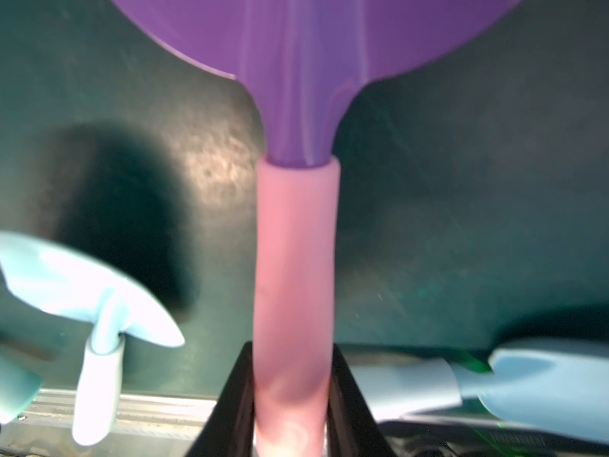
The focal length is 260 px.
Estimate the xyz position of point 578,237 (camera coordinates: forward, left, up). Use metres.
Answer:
(0.086, -0.083, -0.002)

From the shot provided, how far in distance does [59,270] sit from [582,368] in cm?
21.0

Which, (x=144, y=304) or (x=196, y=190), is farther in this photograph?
(x=144, y=304)

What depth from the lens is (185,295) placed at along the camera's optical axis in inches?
4.37

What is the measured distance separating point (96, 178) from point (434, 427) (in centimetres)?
26.6

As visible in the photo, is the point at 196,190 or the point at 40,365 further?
the point at 40,365

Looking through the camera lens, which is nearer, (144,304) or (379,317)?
(144,304)

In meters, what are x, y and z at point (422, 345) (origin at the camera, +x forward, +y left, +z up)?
(0.134, -0.057, -0.053)

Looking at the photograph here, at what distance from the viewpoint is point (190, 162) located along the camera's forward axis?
0.070 m

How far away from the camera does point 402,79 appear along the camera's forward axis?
0.187 feet

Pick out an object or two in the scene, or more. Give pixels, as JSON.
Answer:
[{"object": "gripped shovel", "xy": [295, 256]}]

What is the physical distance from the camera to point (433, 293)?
0.106m

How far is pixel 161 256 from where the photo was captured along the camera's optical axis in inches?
3.72

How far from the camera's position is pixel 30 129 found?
0.064m

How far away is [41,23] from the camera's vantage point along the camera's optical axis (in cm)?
4.9

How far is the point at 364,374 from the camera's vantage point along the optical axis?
0.125 meters

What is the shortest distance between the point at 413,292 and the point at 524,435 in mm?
197

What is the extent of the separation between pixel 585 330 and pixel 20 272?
0.753ft
